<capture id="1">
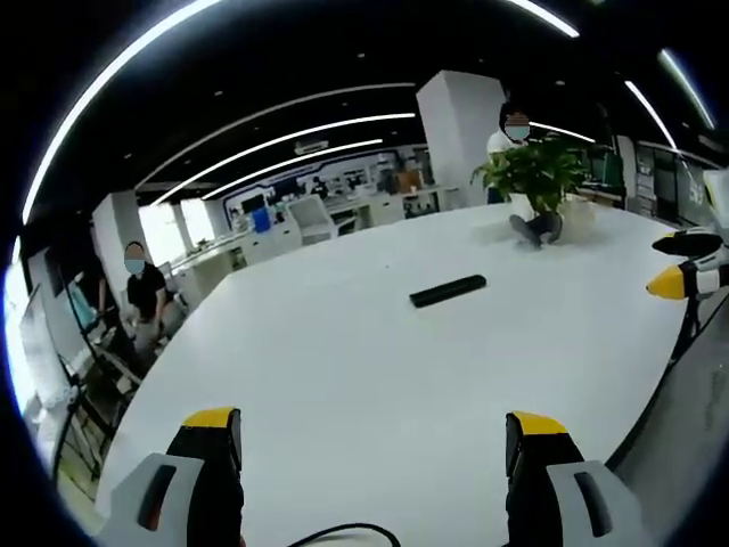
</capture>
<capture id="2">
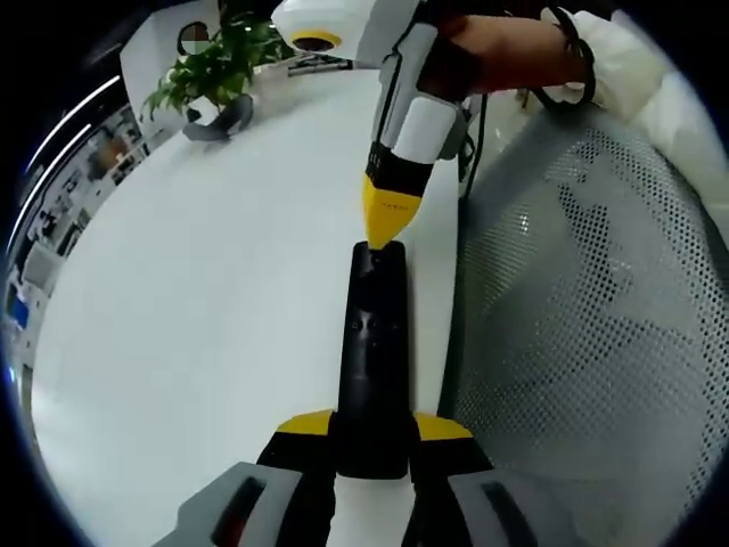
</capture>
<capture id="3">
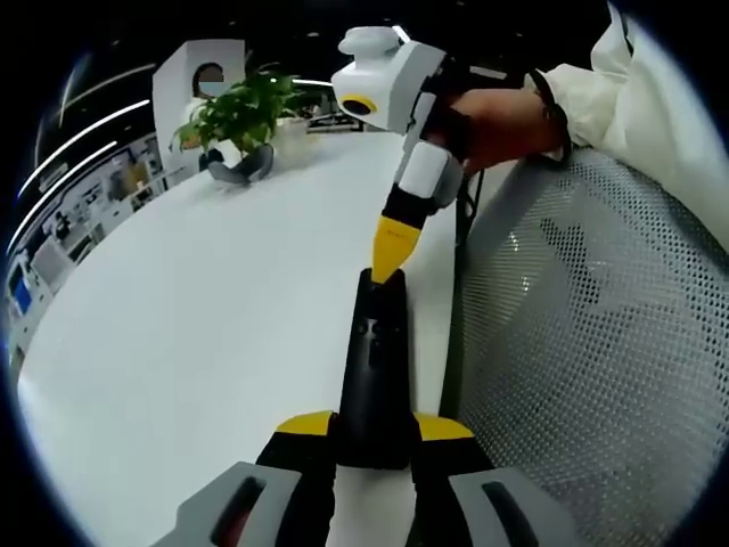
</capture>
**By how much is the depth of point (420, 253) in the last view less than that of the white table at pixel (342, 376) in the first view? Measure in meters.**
0.067 meters

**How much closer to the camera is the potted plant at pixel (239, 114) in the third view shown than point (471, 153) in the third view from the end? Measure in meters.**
1.988 meters

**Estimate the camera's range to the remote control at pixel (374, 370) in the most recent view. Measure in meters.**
0.121 meters

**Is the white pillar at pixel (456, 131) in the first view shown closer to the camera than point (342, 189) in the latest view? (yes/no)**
no

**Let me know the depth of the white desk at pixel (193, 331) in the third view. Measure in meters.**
0.170 meters

